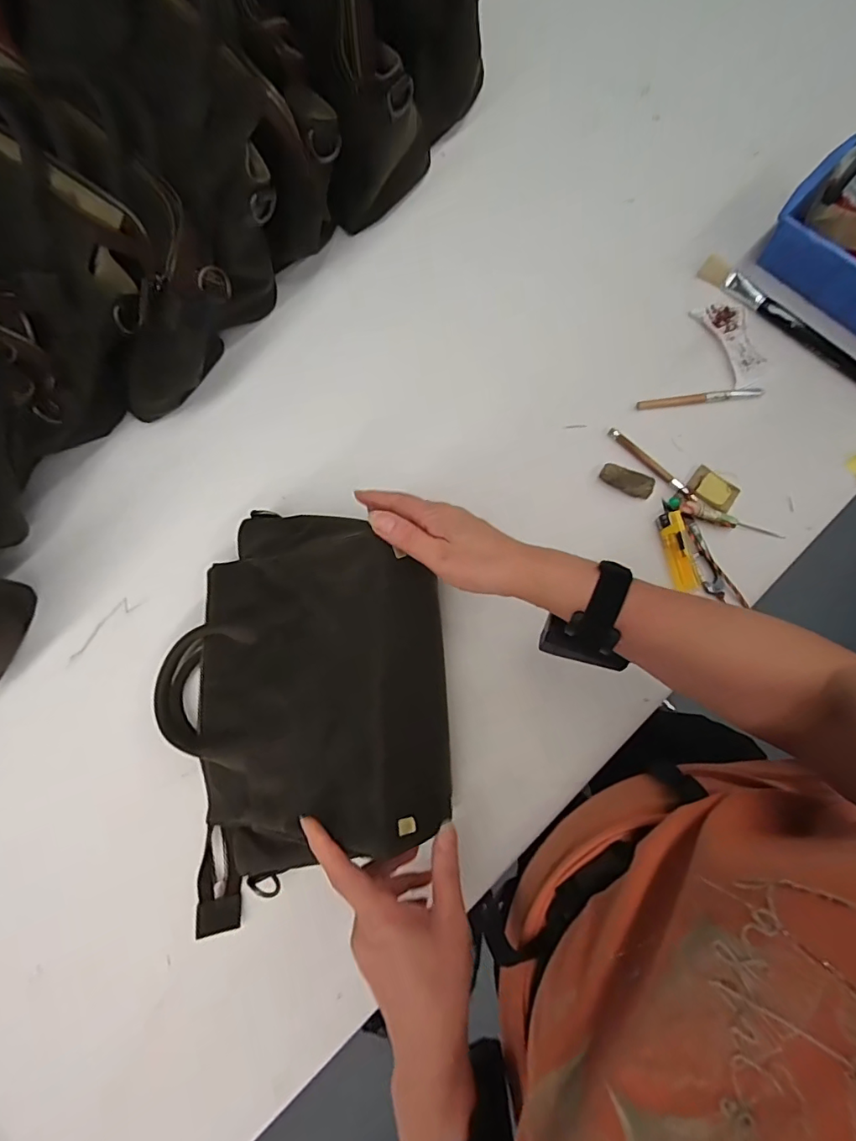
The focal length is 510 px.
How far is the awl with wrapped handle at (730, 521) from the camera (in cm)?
49.5
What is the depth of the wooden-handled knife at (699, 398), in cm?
52.1
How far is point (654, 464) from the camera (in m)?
0.505
